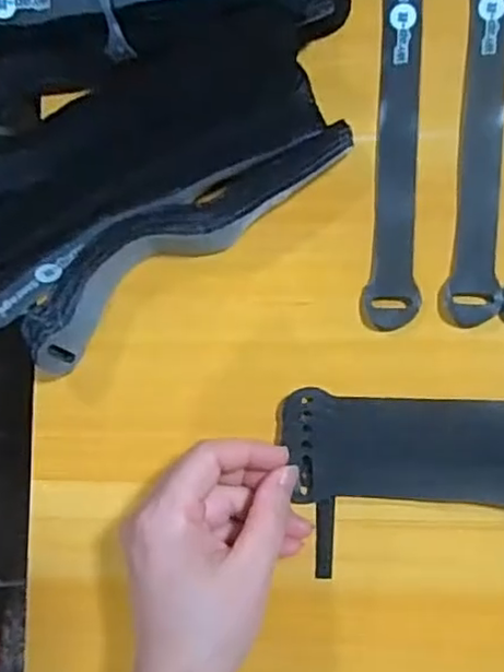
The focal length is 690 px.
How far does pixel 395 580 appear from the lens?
12.62 inches

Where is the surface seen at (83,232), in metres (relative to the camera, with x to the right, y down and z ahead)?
(-0.084, -0.051, 0.375)

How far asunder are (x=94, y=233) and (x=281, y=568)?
195mm

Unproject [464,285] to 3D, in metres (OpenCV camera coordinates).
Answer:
(0.104, -0.025, 0.334)

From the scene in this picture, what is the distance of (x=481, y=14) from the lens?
36.5cm

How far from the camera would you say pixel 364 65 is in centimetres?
37.6

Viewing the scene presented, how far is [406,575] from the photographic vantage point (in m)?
0.320

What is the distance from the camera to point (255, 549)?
0.981 ft

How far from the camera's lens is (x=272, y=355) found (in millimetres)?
350

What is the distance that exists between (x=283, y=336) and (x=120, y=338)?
0.089 m

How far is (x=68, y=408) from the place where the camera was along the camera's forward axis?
0.377 meters

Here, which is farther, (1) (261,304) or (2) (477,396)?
(1) (261,304)

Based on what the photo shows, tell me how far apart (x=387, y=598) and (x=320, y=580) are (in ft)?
0.111

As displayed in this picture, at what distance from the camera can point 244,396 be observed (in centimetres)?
35.0

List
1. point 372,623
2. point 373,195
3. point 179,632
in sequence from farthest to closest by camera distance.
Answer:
point 373,195 > point 372,623 > point 179,632

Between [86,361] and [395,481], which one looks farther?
[86,361]

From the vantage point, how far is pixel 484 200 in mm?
343

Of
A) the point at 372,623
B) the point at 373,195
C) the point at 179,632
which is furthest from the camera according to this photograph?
the point at 373,195

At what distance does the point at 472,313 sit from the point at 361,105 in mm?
125

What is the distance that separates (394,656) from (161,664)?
0.370ft

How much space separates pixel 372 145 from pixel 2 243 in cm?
19.2

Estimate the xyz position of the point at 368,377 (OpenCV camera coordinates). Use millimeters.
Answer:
(58, 21, 337)

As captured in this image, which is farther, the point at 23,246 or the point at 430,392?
the point at 23,246
